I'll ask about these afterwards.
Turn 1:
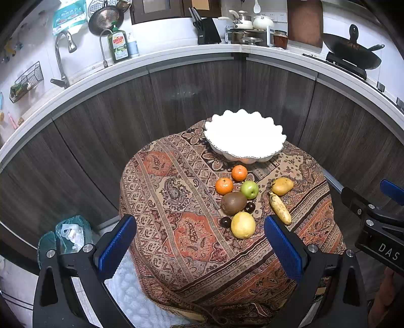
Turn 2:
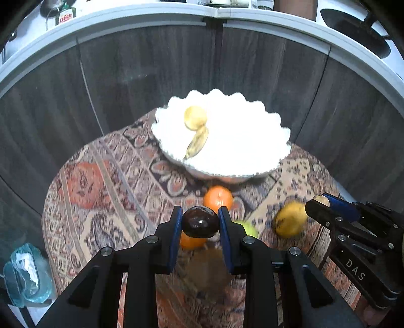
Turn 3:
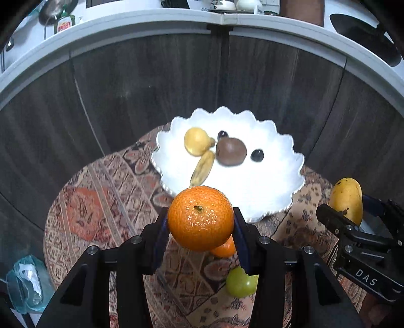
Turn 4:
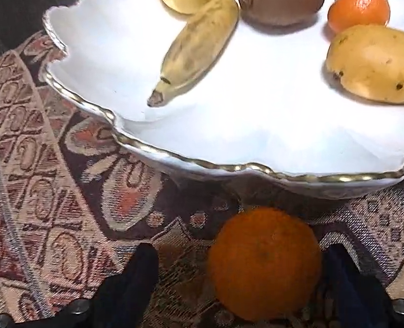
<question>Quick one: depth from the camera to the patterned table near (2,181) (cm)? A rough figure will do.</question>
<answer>17 centimeters</answer>
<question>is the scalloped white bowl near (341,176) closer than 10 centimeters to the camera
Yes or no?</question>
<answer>yes</answer>
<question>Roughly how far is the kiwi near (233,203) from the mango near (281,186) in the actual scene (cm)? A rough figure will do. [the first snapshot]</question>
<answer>15 centimeters</answer>
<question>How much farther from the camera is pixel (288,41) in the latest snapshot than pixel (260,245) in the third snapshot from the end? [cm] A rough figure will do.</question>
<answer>12 centimeters</answer>
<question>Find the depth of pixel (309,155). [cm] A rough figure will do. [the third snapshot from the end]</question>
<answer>34 centimeters</answer>
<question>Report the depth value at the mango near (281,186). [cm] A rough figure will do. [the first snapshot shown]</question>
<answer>37 centimeters</answer>
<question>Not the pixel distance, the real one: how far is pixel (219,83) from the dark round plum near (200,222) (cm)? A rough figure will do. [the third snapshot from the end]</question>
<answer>57 centimeters</answer>
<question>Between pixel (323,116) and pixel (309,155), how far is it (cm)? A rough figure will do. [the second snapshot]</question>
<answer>12 centimeters</answer>
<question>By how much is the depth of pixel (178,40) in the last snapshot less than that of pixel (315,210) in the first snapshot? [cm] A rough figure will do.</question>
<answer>18 centimeters</answer>
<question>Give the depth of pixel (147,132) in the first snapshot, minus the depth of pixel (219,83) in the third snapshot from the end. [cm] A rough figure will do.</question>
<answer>9 centimeters</answer>
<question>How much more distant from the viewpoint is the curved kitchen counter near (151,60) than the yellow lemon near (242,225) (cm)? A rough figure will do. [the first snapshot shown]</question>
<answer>11 centimeters</answer>
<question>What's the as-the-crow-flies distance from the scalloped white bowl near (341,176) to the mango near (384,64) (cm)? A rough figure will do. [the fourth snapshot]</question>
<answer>10 centimeters</answer>
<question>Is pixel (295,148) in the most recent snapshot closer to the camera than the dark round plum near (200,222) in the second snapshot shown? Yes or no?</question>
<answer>no</answer>
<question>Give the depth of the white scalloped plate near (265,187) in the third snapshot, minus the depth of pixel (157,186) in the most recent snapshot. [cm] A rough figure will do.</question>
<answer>12 centimeters</answer>
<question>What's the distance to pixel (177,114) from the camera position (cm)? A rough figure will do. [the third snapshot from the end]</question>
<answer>35 centimeters</answer>
